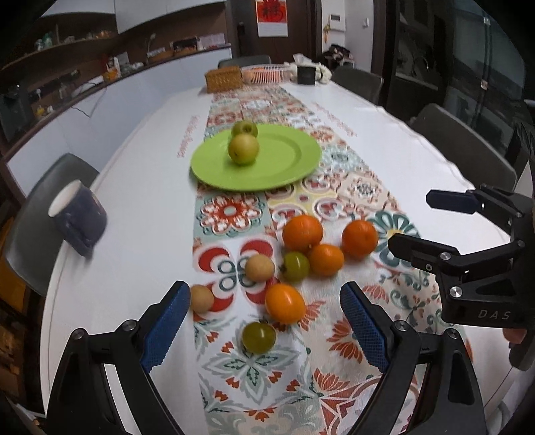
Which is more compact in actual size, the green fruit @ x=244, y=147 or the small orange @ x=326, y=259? The small orange
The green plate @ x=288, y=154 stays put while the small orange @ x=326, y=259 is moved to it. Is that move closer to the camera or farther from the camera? Farther
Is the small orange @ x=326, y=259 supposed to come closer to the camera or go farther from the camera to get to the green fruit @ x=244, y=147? Farther
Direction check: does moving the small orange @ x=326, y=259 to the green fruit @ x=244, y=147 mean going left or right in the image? Left
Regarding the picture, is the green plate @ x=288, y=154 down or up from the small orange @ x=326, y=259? Up
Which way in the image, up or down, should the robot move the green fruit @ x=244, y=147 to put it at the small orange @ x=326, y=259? Down
